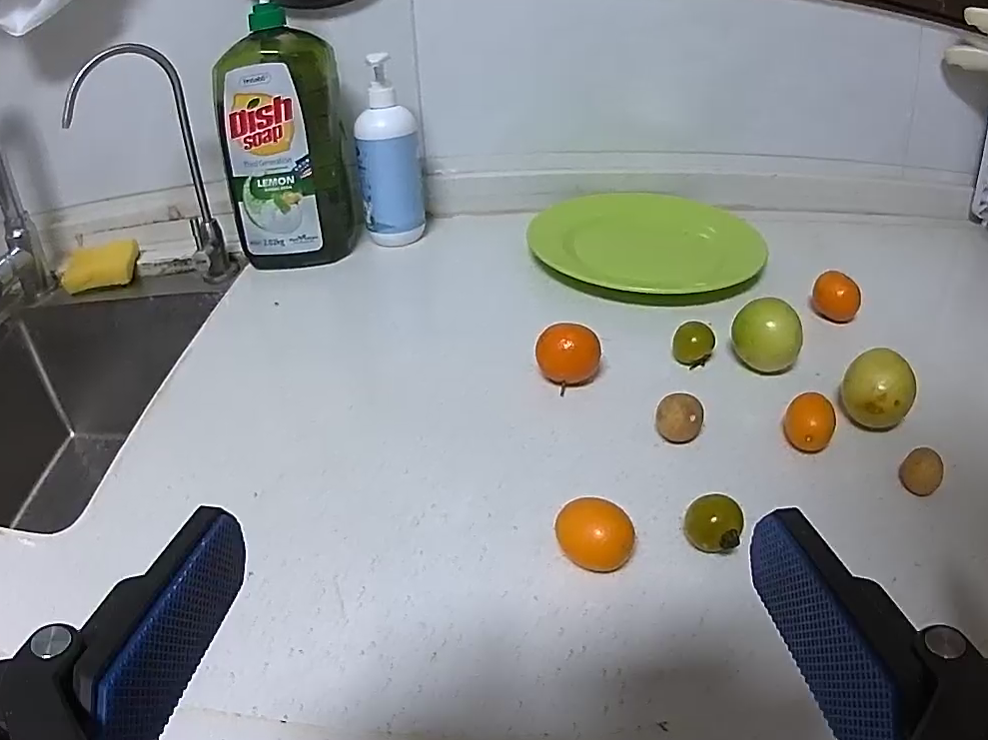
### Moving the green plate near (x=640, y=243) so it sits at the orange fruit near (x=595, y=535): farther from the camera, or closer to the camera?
Closer.

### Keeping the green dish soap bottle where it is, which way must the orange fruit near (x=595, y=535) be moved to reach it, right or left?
Left.

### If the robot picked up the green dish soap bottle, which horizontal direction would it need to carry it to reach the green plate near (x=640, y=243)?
Right.

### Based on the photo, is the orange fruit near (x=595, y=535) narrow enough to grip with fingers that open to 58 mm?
Yes.

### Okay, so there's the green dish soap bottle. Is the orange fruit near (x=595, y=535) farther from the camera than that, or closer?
Closer.

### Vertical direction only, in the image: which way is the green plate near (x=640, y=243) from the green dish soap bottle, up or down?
Down.

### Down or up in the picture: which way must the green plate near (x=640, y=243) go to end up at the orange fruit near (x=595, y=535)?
Down.

